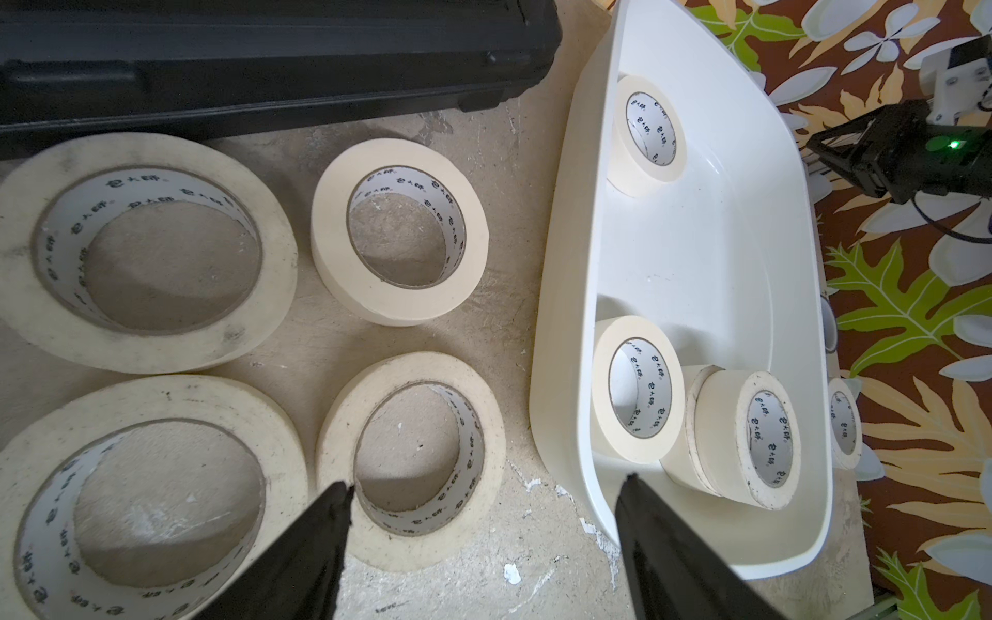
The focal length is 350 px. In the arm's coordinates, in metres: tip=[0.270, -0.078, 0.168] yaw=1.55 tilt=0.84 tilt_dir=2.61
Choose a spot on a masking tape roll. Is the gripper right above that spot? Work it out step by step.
Masking tape roll: pixel (398, 541)
Spot straight below the gripper: (377, 439)
Gap right in the picture ≈ 0.007 m
Gap up in the picture ≈ -0.048 m
Picture right, in the arm's axes = (cos(yaw), sin(yaw)) = (cos(1.55), sin(1.55)) = (0.021, 1.000)
Picture up, in the arm's axes = (-sin(yaw), cos(yaw)) = (-1.000, 0.021)
Move = gap right × picture right + gap up × picture up = 0.007 × (0.021, 1.000) + (-0.048) × (-1.000, 0.021) = (0.048, 0.006) m
New position = tip + move = (0.270, -0.078) + (0.048, 0.006) = (0.318, -0.072) m
Distance to move = √(0.048² + 0.006²) = 0.048 m
Lined up (within 0.02 m)? 0.048 ≥ 0.02, so no
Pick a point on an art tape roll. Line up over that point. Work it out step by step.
Art tape roll: pixel (387, 164)
Spot straight below the gripper: (377, 439)
Gap right in the picture ≈ -0.014 m, ignoring height (the point only appears right of the landing spot because of the viewpoint)
Gap up in the picture ≈ 0.164 m
Picture right, in the arm's axes = (cos(yaw), sin(yaw)) = (cos(1.55), sin(1.55)) = (0.021, 1.000)
Picture up, in the arm's axes = (-sin(yaw), cos(yaw)) = (-1.000, 0.021)
Move = gap right × picture right + gap up × picture up = -0.014 × (0.021, 1.000) + 0.164 × (-1.000, 0.021) = (-0.164, -0.011) m
New position = tip + move = (0.270, -0.078) + (-0.164, -0.011) = (0.106, -0.089) m
Distance to move = √((-0.164)² + (-0.011)²) = 0.164 m
Lined up before moving (within 0.02 m)? 0.164 ≥ 0.02, so no
